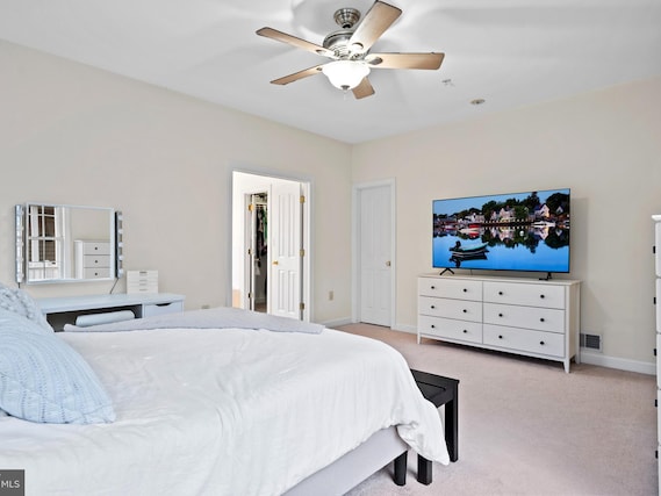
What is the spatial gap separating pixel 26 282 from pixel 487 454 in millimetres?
3263

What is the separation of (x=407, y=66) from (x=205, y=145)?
2219 millimetres

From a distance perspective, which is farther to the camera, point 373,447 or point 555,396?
point 555,396

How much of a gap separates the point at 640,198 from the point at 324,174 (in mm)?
3254

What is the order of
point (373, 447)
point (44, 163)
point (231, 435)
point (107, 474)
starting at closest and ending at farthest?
1. point (107, 474)
2. point (231, 435)
3. point (373, 447)
4. point (44, 163)

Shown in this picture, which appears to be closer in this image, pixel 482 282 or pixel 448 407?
pixel 448 407

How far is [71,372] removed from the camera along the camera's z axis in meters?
1.11

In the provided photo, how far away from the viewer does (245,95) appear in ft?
12.9

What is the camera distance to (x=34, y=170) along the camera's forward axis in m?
3.01

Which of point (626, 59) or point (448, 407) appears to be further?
point (626, 59)

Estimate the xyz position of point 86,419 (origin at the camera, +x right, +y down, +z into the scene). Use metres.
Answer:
(-0.62, 0.44, 1.04)

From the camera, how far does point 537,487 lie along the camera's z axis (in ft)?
6.42

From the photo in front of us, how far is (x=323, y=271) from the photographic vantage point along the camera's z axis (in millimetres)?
5391

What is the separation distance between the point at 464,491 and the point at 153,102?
3.69m

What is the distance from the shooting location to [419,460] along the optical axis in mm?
1976

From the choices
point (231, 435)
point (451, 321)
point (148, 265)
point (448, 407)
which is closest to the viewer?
point (231, 435)

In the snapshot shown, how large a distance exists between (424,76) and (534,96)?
4.14 feet

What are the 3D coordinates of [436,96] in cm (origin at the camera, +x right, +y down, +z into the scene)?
(99, -142, 397)

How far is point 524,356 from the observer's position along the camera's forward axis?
4.14 metres

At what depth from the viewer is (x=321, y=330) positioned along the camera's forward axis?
7.16 feet

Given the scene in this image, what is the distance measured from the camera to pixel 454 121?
475 cm

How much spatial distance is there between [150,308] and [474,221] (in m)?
3.24

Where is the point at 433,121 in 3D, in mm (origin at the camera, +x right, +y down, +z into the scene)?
(1156, -1422, 4747)
